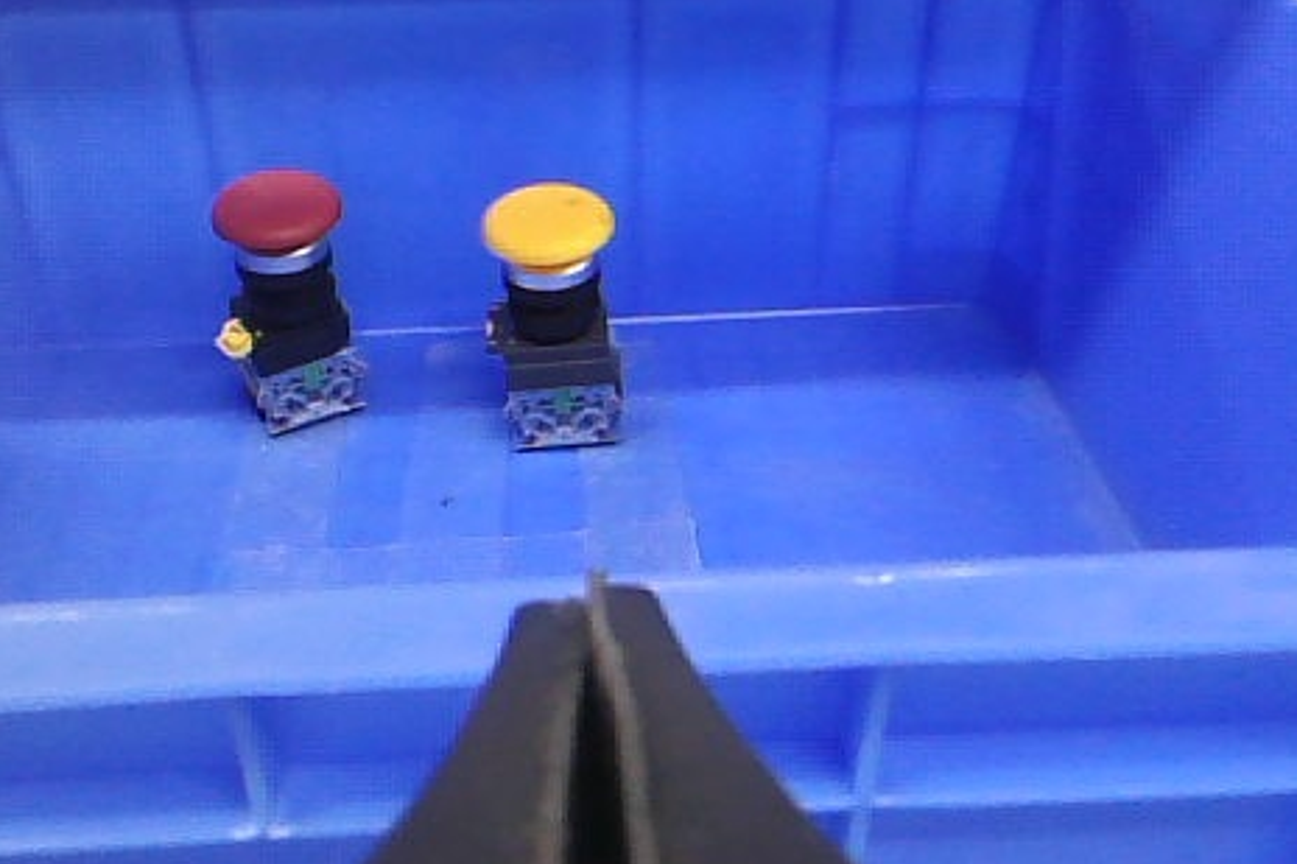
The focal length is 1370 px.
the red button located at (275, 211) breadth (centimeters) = 3.8
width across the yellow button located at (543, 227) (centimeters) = 3.7
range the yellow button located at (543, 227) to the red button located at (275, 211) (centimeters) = 8.0
